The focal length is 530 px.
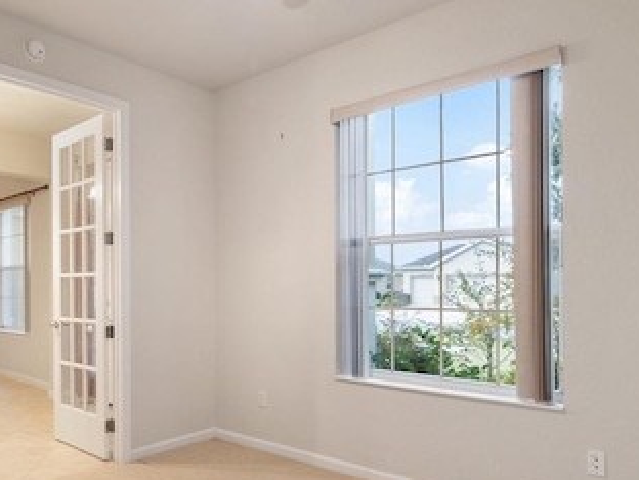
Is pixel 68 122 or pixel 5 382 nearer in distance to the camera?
pixel 68 122

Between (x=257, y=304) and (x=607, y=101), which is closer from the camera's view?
(x=607, y=101)

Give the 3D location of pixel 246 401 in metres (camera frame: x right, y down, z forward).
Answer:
(-0.55, 1.19, 3.80)

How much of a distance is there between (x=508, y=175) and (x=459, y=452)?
57.9 inches

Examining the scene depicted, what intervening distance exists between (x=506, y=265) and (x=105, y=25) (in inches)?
103

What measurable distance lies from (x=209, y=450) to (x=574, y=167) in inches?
111

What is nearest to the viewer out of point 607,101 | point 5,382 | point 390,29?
point 607,101

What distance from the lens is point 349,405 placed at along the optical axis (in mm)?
3296

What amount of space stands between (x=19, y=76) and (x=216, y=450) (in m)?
2.71

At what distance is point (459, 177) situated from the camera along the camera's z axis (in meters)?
3.16

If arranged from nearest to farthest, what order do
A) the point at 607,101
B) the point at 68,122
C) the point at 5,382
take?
the point at 607,101 → the point at 68,122 → the point at 5,382

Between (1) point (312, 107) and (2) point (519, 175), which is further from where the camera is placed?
(1) point (312, 107)

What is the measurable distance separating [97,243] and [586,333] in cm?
289

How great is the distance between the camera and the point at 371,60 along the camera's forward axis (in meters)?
3.38

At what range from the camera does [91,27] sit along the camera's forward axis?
3.10 metres

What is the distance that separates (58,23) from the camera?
302cm

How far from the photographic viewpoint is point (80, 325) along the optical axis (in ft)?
11.8

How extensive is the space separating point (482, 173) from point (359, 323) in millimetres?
1119

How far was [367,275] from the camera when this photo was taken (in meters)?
3.44

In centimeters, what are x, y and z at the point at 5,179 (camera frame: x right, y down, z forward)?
(-418, -80, 661)

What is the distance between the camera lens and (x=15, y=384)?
5.99 m

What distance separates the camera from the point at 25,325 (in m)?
6.27

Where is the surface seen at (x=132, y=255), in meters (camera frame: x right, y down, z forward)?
(-1.29, 0.11, 3.49)
